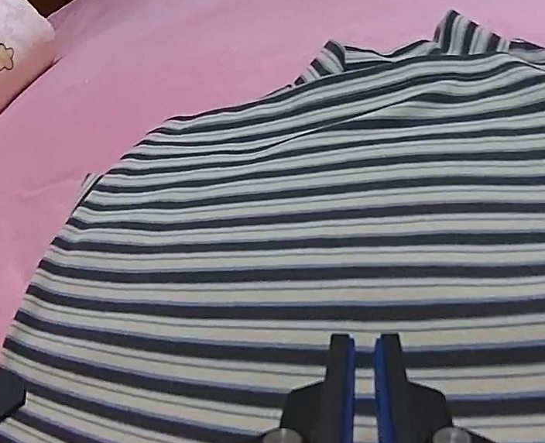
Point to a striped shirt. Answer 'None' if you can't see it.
437,246
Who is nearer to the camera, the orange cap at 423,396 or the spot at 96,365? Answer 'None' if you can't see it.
None
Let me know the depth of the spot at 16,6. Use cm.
86.1
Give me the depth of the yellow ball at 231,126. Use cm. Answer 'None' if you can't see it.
None
